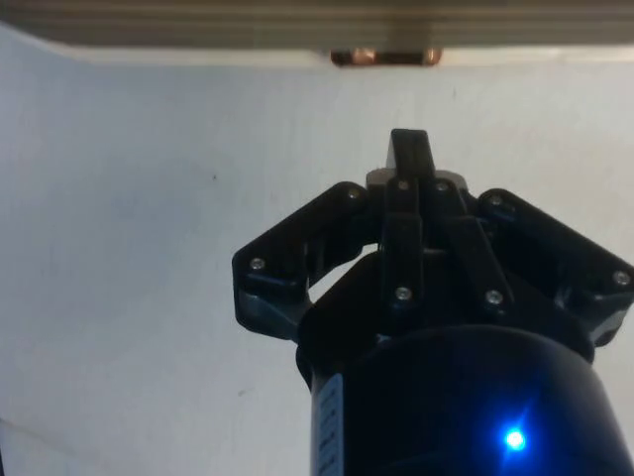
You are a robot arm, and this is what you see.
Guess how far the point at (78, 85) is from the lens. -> 40.5 centimetres
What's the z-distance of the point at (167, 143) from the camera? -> 42.8 centimetres
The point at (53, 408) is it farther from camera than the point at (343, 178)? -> Yes
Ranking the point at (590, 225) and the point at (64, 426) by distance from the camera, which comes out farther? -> The point at (64, 426)
